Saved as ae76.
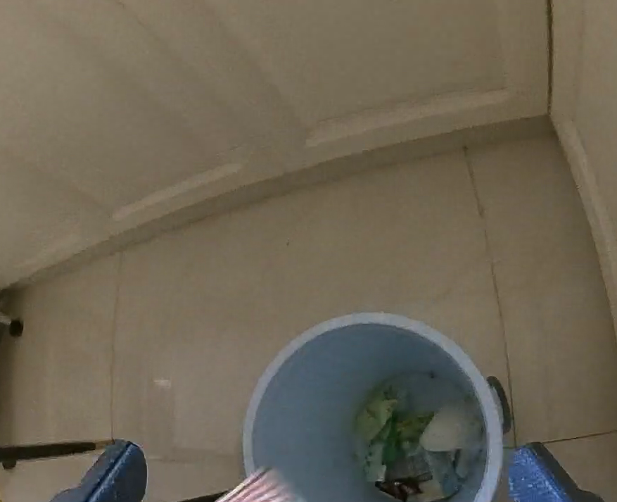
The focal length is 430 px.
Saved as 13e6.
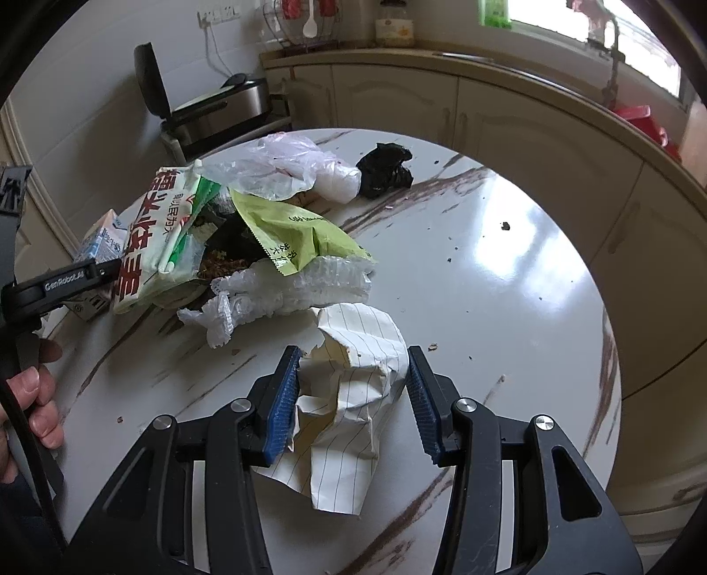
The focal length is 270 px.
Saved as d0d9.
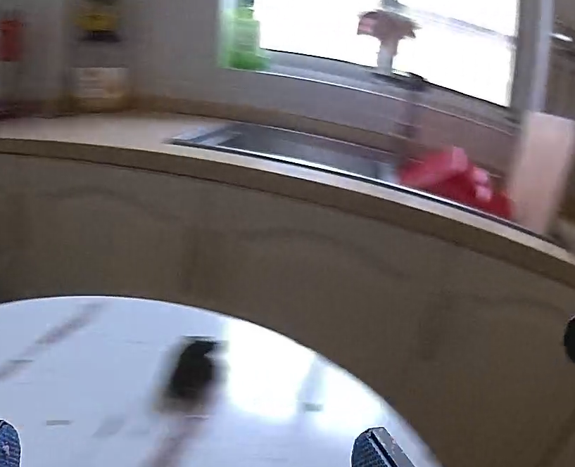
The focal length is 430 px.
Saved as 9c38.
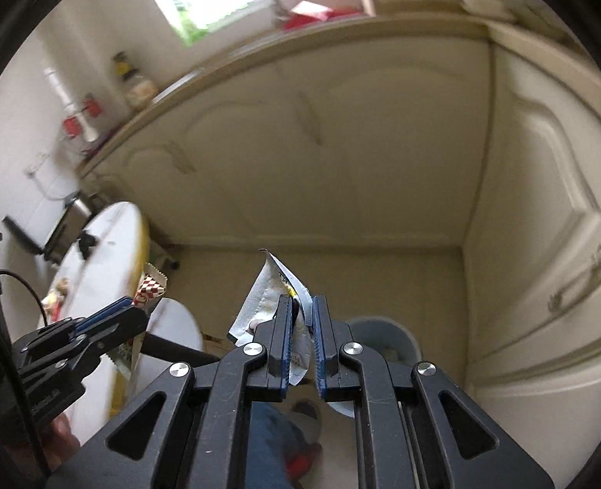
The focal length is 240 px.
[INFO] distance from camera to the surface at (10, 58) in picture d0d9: 112.4 centimetres
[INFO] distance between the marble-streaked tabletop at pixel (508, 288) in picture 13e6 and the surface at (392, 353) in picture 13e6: 10.4 centimetres
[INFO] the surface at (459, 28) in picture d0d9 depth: 127.5 centimetres
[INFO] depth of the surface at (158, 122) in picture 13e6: 71.3 centimetres
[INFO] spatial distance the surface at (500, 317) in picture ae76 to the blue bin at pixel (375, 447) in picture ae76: 25.7 centimetres
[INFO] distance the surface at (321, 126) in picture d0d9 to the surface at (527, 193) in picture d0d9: 64.3 centimetres
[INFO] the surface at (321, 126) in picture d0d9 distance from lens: 134.5 centimetres
